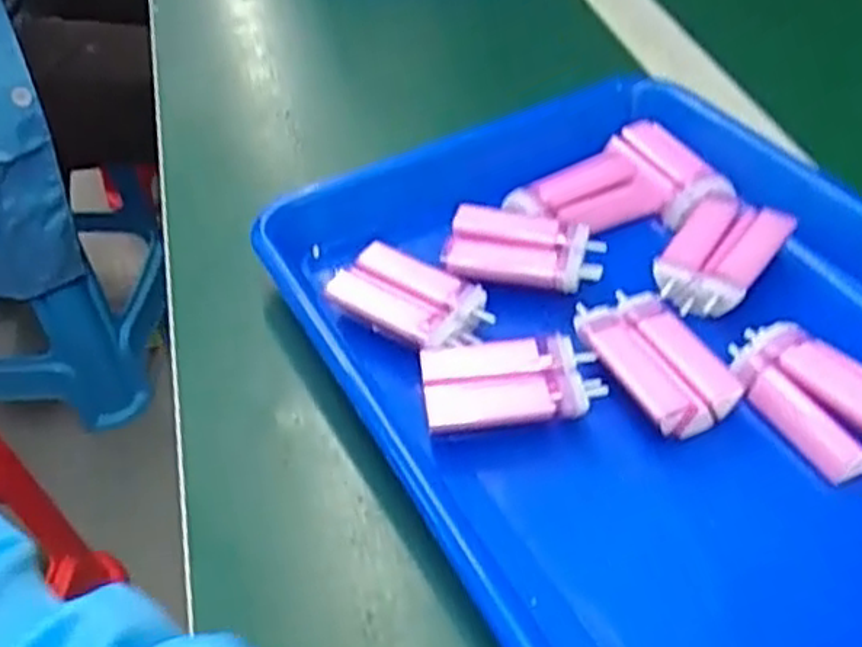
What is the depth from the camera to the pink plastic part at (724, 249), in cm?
41.5
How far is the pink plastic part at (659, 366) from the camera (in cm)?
37.9
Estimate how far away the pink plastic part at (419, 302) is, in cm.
40.7
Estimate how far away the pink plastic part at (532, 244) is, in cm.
42.6
